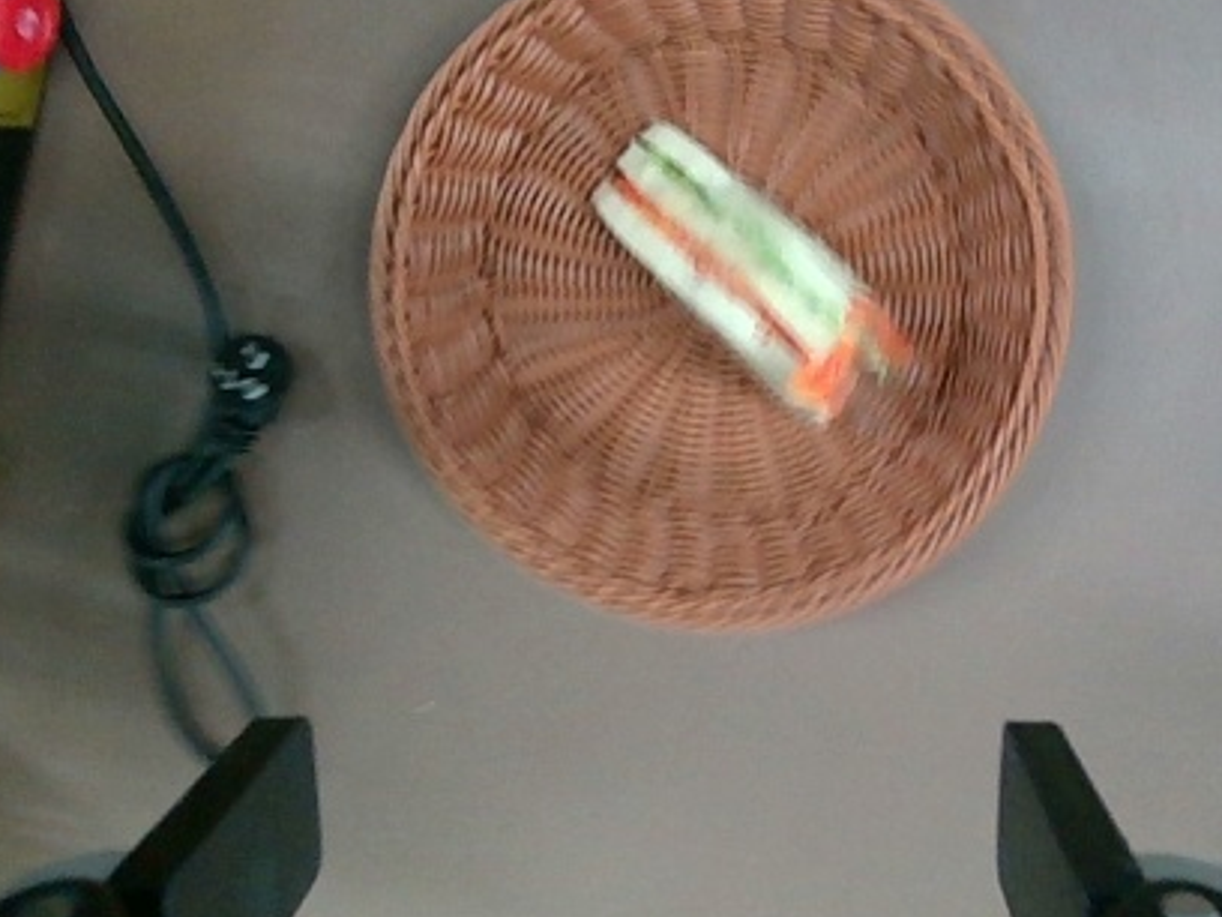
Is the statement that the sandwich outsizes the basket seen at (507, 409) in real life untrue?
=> yes
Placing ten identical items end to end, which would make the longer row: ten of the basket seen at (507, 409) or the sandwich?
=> the basket
